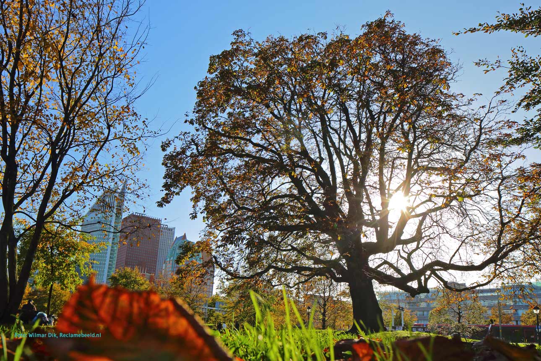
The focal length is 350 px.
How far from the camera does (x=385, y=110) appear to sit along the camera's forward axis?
531 inches

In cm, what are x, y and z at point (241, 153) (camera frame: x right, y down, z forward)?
(-115, -108, 1382)

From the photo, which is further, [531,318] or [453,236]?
[531,318]

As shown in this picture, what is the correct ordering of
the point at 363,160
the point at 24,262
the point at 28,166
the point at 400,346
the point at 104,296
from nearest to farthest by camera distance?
the point at 104,296, the point at 400,346, the point at 24,262, the point at 28,166, the point at 363,160

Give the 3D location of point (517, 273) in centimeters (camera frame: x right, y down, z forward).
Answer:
(918, 346, 1287)

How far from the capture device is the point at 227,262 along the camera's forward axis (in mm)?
13680

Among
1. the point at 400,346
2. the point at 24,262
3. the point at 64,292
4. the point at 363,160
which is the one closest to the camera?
the point at 400,346

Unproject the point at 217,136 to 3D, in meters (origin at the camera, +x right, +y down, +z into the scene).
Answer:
(-2.08, -1.71, 13.53)

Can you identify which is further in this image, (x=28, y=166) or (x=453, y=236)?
(x=453, y=236)

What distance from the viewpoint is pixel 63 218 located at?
776 inches

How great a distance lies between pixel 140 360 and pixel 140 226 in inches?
446

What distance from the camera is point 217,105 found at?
47.0ft

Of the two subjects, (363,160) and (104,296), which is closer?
(104,296)

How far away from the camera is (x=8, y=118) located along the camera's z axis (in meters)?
7.98

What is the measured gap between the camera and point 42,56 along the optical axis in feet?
27.7

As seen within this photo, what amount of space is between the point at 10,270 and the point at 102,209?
324cm

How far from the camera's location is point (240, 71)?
13953mm

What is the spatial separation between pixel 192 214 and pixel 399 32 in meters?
10.7

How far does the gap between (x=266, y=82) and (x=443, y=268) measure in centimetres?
1000

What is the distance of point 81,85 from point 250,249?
7453 millimetres

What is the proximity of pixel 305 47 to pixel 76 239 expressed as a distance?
1966 centimetres

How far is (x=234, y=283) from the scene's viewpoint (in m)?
14.3

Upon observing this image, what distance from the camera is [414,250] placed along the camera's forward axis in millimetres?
13828
